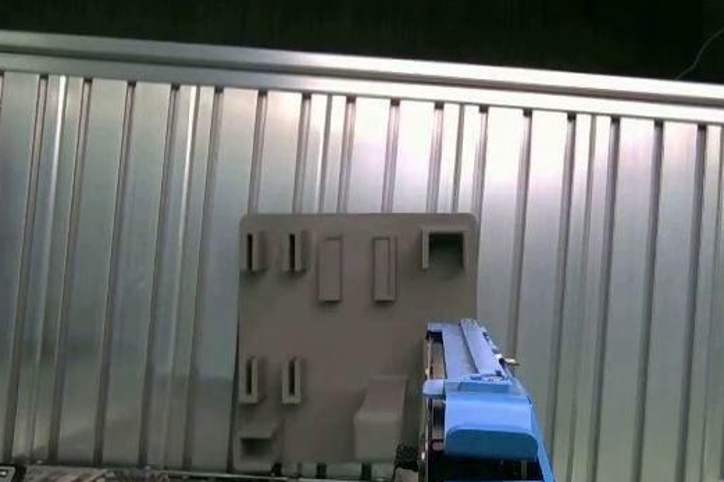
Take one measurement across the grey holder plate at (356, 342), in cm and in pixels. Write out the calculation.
Actual span ≈ 21.5 cm
Opposite edges: (351, 461), (356, 214)
Span in pixels = √((356 − 351)² + (461 − 214)²) = 247 px
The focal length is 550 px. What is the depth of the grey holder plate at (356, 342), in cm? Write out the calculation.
Distance from the camera = focal length × actual span ÷ span in pixels = 550 × 21.5 ÷ 247 = 47.9 cm
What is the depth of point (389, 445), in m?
0.34
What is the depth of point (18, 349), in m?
0.48
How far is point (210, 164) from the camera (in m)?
0.49
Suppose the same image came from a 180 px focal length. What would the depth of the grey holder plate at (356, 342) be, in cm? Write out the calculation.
Distance from the camera = focal length × actual span ÷ span in pixels = 180 × 21.5 ÷ 247 = 15.7 cm
